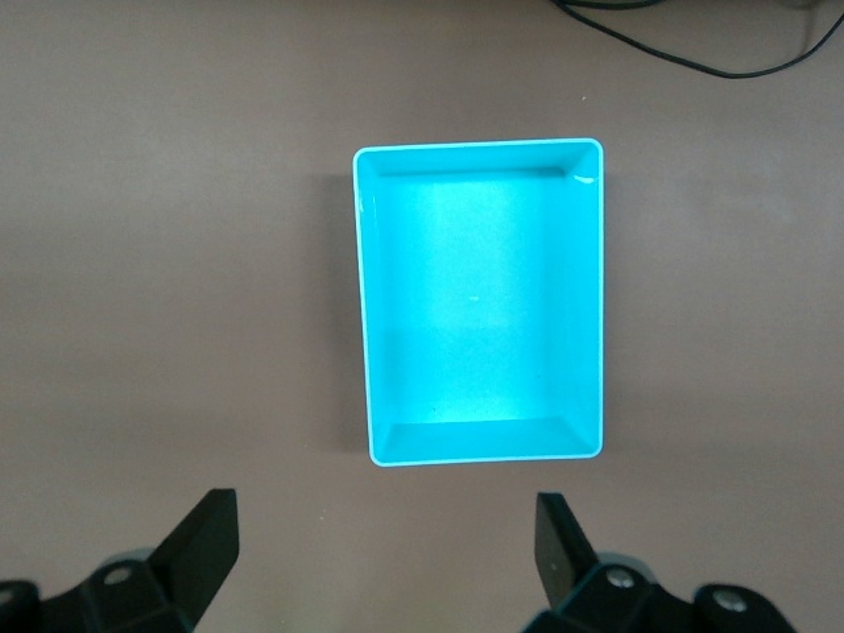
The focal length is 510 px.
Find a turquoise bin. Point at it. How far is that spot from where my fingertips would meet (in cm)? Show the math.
Where the fingertips would meet: pixel (391, 504), depth ≈ 16.4 cm
Turquoise bin: pixel (482, 234), depth ≈ 59.1 cm
Forward = object depth − fingertip depth = 59.1 − 16.4 = 42.7 cm
Right of the fingertips ≈ 7.7 cm
Down from the fingertips ≈ -15.8 cm
Straight-line distance = √(forward² + right² + down²) = √(42.7² + 7.7² + (-15.8)²) = 46.2 cm
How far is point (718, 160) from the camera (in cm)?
58.7
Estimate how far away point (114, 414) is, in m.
0.625
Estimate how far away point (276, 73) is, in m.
0.573
